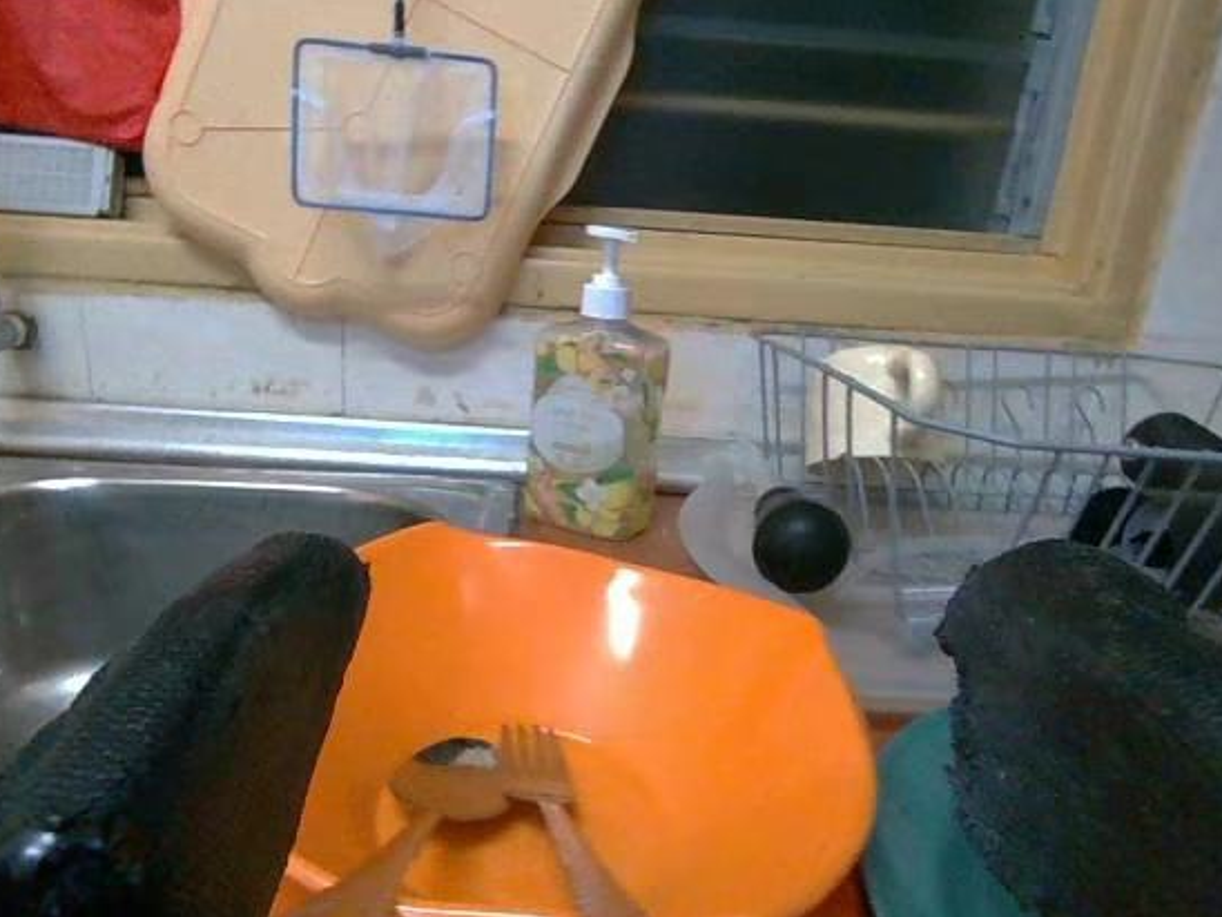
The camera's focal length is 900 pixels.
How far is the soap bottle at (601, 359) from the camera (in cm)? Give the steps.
Physical span ≈ 17.8 cm
Endpoints: (589, 534), (611, 227)
Span in pixels = sqrt((611 - 589)^2 + (534 - 227)^2) = 308 px
Distance = focal length * physical span / span in pixels = 900 * 17.8 / 308 = 52.0 cm
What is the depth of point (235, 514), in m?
0.57
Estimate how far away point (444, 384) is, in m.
0.65
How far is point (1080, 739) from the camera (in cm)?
7.6
